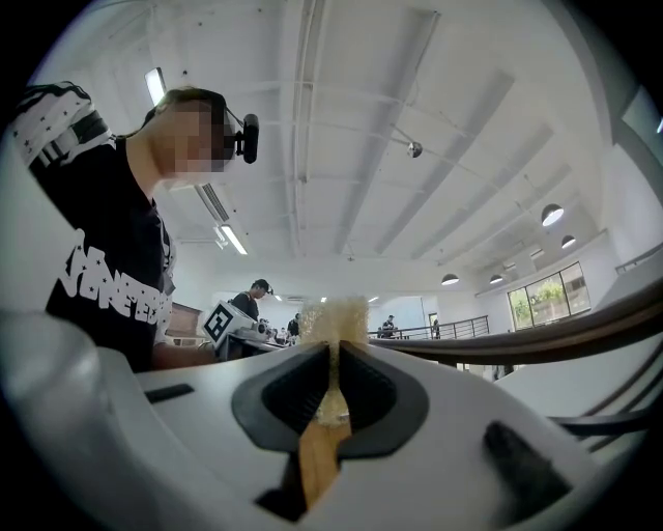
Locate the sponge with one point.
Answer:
(337, 315)

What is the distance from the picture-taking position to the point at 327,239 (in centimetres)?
457.6

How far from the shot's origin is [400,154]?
2315 mm

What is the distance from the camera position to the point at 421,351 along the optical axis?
543mm

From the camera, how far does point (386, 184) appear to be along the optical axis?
2.94 meters

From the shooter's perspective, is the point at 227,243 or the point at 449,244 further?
the point at 449,244

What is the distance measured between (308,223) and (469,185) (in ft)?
13.18

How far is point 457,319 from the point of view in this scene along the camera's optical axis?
516.0cm

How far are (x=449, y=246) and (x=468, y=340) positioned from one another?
567.4 cm

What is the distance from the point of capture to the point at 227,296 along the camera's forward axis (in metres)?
4.36

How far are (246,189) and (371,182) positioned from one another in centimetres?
242.0

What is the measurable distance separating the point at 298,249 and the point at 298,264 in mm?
630

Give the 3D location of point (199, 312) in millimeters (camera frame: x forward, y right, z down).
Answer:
(3576, -3925, 1359)

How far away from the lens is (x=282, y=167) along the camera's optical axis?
7.743 feet

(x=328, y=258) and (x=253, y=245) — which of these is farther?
(x=328, y=258)

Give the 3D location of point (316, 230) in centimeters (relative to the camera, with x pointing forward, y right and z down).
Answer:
(418.0, -51.0, -95.4)

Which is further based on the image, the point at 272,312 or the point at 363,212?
the point at 272,312

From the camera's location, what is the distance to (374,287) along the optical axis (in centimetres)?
513.9
